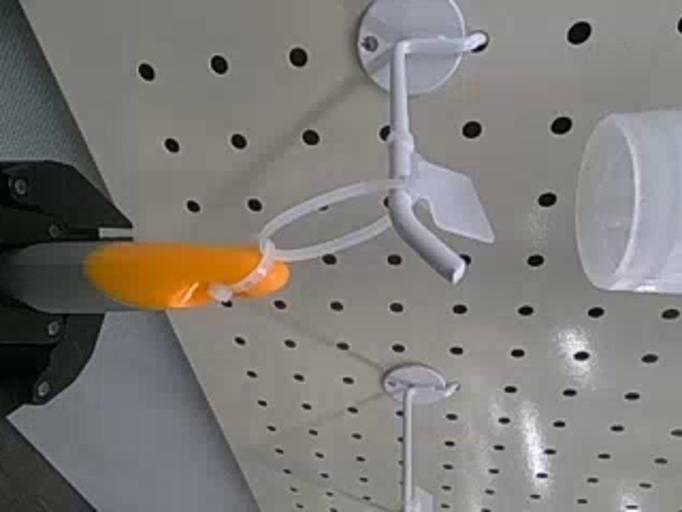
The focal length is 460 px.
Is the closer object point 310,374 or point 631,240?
point 631,240

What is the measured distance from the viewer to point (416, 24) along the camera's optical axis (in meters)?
0.142

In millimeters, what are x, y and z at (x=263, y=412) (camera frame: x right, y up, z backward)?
(-51, -102, -297)

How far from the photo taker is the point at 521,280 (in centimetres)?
20.0

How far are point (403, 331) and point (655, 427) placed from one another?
14.7 cm

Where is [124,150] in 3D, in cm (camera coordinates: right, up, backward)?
(-9.0, 4.4, -18.8)

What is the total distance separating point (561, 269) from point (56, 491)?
0.575m

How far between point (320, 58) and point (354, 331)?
0.133 meters

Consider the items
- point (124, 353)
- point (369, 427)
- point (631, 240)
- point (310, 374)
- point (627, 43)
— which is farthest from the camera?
point (124, 353)

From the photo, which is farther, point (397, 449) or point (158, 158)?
point (397, 449)

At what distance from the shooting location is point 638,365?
222 millimetres

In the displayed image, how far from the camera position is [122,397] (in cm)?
36.9

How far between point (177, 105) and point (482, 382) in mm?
198

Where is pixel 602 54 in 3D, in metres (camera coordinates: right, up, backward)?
(0.079, 0.061, -0.143)

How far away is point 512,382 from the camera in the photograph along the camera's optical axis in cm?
24.2

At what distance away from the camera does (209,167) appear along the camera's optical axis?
18.8cm

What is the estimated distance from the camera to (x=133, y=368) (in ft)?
1.110

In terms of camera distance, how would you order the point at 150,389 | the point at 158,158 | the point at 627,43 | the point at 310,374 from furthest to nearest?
the point at 150,389
the point at 310,374
the point at 158,158
the point at 627,43

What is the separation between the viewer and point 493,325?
0.219 m

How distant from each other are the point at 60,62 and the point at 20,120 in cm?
7.3

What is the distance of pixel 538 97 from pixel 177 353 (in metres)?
0.271

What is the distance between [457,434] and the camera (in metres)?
0.279

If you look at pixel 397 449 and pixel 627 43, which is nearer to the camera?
pixel 627 43
